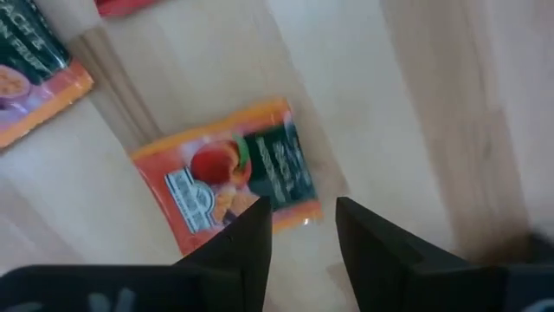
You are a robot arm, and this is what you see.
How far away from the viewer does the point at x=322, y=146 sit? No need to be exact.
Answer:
Roughly 14 cm from the viewpoint.
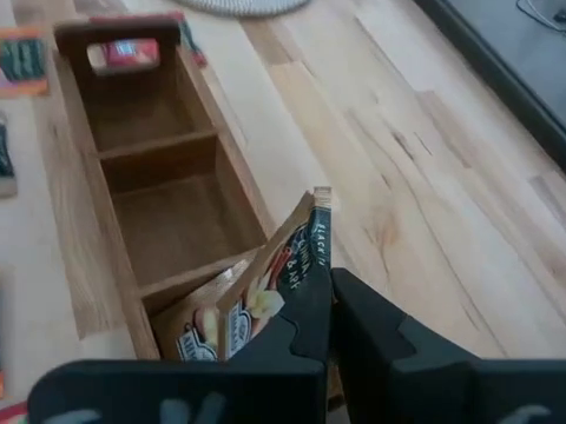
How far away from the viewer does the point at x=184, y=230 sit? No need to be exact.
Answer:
Roughly 23 cm from the viewpoint.
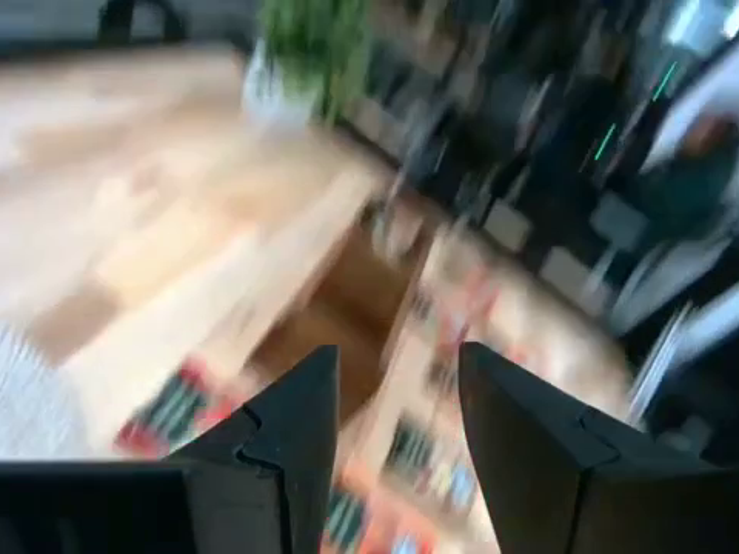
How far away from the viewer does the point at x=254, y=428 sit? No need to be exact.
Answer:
Roughly 7 cm from the viewpoint.
